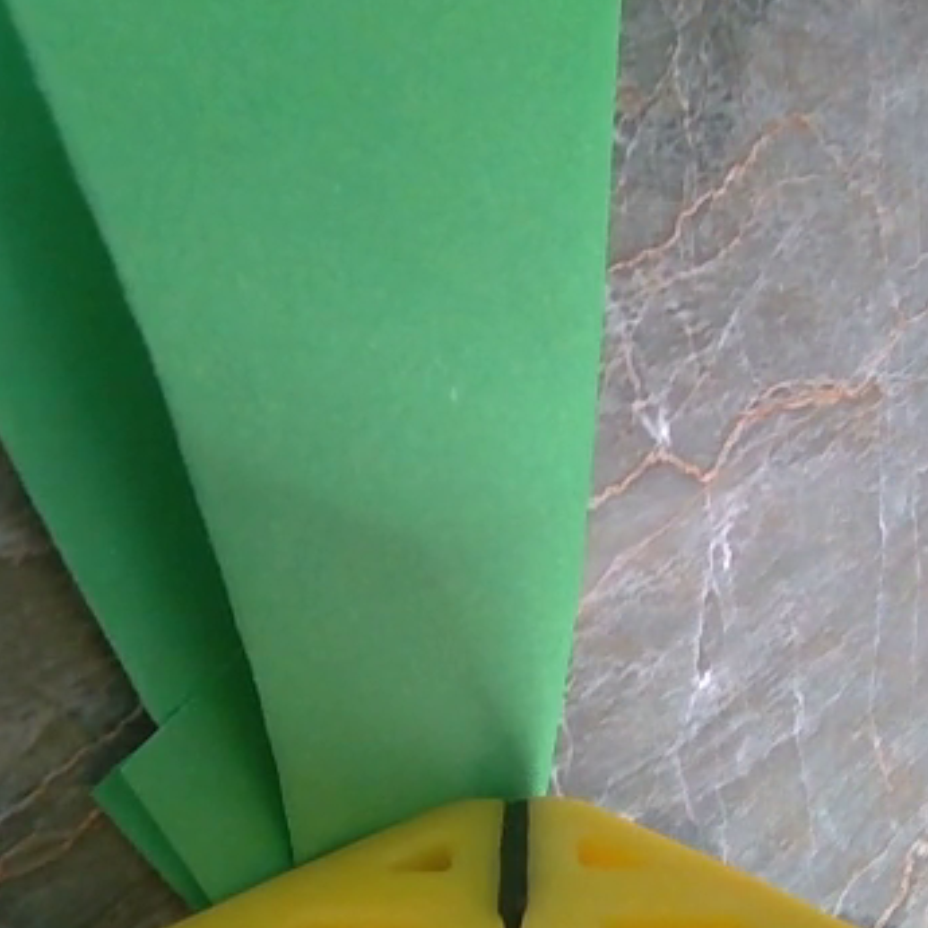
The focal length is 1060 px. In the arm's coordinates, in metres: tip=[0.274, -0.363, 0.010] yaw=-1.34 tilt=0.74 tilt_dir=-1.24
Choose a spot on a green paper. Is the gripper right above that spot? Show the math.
Green paper: pixel (326, 47)
Spot straight below the gripper: (492, 844)
Error right in the image ≈ -0.013 m
Error up in the image ≈ 0.067 m
Image right, in the arm's axes = (cos(yaw), sin(yaw)) = (cos(-1.34), sin(-1.34)) = (0.229, -0.973)
Image up, in the arm's axes = (-sin(yaw), cos(yaw)) = (0.973, 0.229)
Move = error right × image right + error up × image up = -0.013 × (0.229, -0.973) + 0.067 × (0.973, 0.229) = (0.062, 0.028) m
New position = tip + move = (0.274, -0.363) + (0.062, 0.028) = (0.336, -0.335) m
Length of the move = √(0.062² + 0.028²) = 0.068 m
Lined up (within 0.02 m)? 0.068 ≥ 0.02, so no
